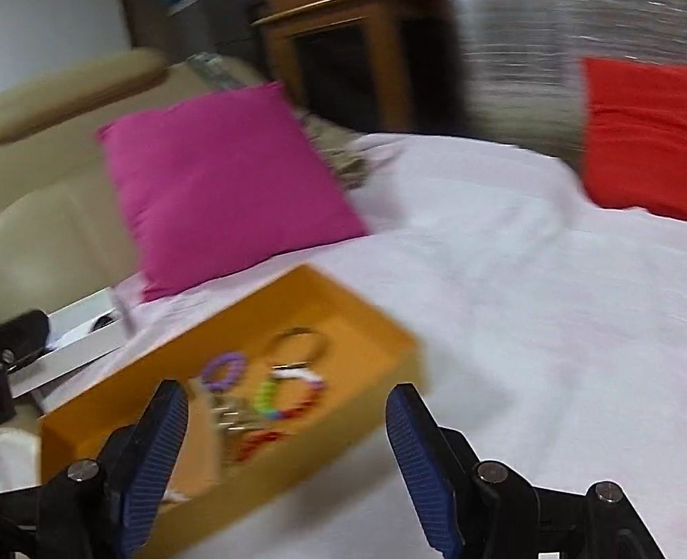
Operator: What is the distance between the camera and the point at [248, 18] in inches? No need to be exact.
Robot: 156
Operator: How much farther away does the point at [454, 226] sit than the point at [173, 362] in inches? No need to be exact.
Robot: 10
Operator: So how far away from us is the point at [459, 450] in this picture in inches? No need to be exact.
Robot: 4
